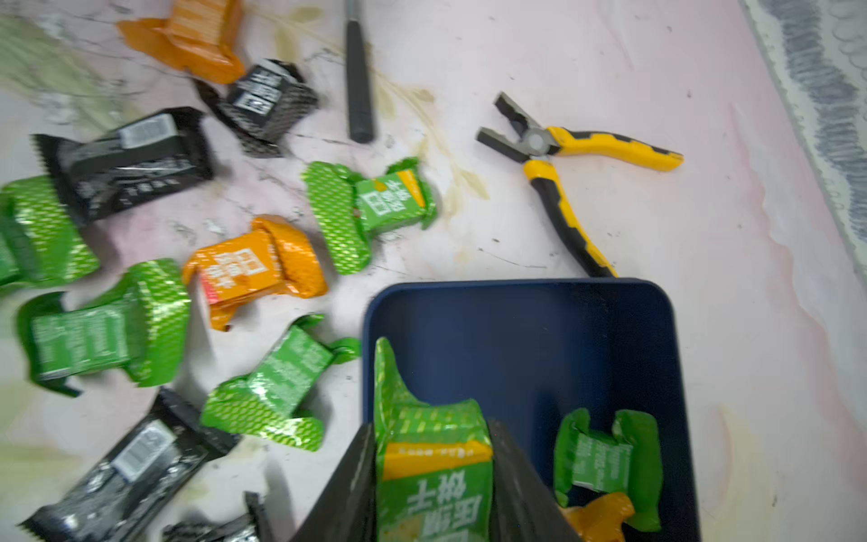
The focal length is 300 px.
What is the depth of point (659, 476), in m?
0.191
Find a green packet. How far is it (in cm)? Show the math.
Location: (435, 452)
Opposite edges: (375, 439), (490, 439)
Size in pixels = 490 − 375 = 115 px
Physical size ≈ 2.7 cm
Distance from the camera = focal length × physical size / size in pixels = 300 × 2.7 / 115 = 7.0 cm
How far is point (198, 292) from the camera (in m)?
0.190
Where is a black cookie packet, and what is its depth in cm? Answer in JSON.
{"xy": [269, 100], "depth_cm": 19.3}
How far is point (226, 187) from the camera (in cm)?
20.2
